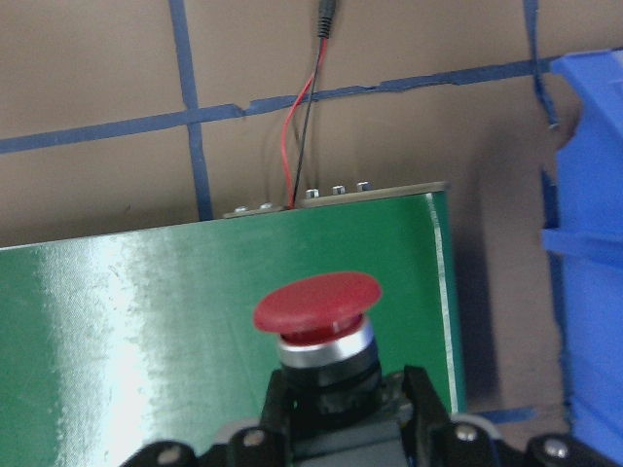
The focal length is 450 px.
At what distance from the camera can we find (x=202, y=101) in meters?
0.317

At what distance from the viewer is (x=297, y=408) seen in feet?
0.445

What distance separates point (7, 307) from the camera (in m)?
0.263

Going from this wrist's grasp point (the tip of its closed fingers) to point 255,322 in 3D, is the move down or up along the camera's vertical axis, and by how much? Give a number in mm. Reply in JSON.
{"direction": "up", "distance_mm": 29}

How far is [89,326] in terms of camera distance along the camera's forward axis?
261 mm

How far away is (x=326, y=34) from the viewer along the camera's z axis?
30.5 cm

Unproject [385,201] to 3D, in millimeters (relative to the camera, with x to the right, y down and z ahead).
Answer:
(40, -17, 247)

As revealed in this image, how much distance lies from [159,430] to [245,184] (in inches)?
6.51

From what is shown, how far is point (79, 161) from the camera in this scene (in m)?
0.324

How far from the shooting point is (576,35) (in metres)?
0.302

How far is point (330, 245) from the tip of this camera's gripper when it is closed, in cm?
10.4

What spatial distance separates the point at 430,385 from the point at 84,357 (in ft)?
0.699

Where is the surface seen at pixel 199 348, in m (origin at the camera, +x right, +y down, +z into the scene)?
(-0.066, 0.066, 0.259)

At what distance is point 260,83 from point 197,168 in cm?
7.4

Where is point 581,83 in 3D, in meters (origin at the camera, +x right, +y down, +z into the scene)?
(0.143, -0.080, 0.240)

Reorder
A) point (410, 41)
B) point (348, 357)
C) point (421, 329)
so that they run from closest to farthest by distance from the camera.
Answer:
point (348, 357)
point (421, 329)
point (410, 41)

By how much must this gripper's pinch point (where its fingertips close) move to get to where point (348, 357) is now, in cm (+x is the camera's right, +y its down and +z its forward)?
(-0.1, -2.1, -2.8)

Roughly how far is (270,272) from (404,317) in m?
0.079

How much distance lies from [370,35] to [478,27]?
73mm

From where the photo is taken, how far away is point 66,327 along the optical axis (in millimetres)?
262

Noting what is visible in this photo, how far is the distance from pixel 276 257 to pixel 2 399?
186 mm

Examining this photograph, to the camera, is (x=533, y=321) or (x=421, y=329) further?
(x=533, y=321)

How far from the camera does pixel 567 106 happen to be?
305 mm

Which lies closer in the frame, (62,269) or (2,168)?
(62,269)

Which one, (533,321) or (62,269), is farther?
(533,321)

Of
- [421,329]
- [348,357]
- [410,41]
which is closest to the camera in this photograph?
[348,357]

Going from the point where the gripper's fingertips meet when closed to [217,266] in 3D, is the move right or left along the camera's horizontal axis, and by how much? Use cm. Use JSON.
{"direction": "left", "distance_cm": 6.6}
